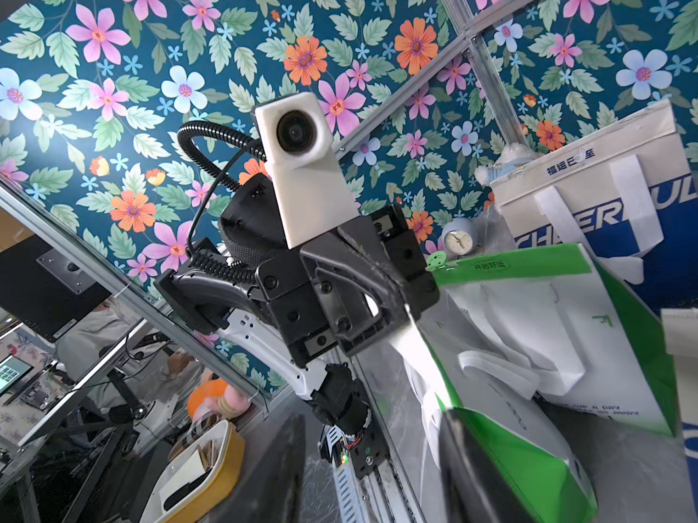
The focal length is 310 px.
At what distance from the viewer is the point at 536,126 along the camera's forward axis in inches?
30.50

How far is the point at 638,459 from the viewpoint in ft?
1.125

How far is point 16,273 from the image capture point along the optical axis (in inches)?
31.54

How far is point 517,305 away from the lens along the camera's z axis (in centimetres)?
33.5

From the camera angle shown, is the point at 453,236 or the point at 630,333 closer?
the point at 630,333

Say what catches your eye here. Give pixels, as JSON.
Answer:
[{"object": "receipt", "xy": [420, 359]}]

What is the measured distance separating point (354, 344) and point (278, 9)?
78.2cm

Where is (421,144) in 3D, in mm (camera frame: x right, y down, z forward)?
(204, -304, 842)

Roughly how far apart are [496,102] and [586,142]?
545 millimetres

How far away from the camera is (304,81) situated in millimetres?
737

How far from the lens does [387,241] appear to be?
199 mm

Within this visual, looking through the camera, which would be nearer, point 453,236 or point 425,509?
point 425,509

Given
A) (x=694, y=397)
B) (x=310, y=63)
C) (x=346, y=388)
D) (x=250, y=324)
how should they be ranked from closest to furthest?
(x=694, y=397) < (x=250, y=324) < (x=346, y=388) < (x=310, y=63)

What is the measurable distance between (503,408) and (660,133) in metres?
0.317

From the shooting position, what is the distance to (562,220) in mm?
384

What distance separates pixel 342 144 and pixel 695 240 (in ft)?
2.176

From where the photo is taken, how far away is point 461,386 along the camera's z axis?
269 mm

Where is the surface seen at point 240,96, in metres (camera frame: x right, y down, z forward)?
(-0.250, -0.360, 0.719)
